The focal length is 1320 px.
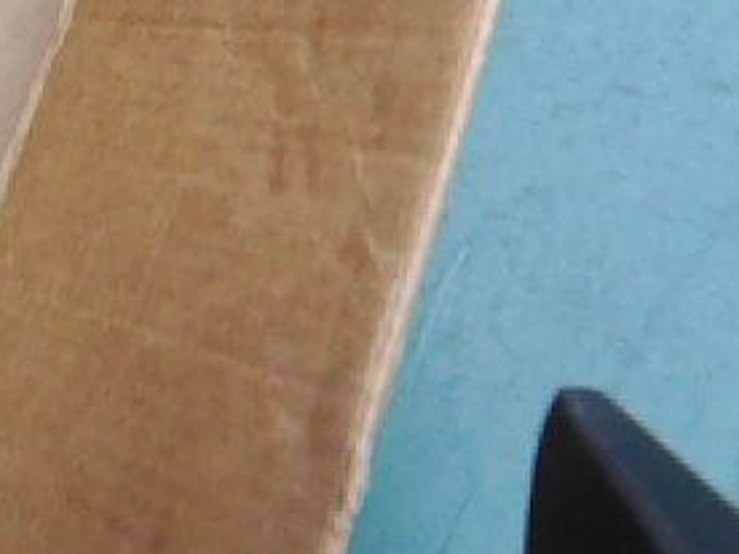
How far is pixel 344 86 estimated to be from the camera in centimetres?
18.1

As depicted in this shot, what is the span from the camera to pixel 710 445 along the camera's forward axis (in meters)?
0.291

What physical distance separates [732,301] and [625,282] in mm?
23

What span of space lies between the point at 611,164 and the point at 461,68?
13.2cm

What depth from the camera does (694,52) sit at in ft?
0.975

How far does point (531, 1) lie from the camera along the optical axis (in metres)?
0.294

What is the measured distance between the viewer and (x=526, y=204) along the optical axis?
29.1 centimetres

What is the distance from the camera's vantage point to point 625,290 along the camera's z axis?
29.2 cm

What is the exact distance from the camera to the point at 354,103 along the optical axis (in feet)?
0.586

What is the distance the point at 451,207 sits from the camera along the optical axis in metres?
0.289

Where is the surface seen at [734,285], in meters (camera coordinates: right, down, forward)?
(0.077, 0.001, 0.295)

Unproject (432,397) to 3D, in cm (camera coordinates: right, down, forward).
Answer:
(1.3, 2.5, 28.6)

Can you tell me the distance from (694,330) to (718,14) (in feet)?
0.229

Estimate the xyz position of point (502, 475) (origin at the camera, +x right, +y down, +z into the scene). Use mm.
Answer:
(27, 41, 286)

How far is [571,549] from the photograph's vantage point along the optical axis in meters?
0.113

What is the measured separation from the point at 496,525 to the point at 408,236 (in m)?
0.133
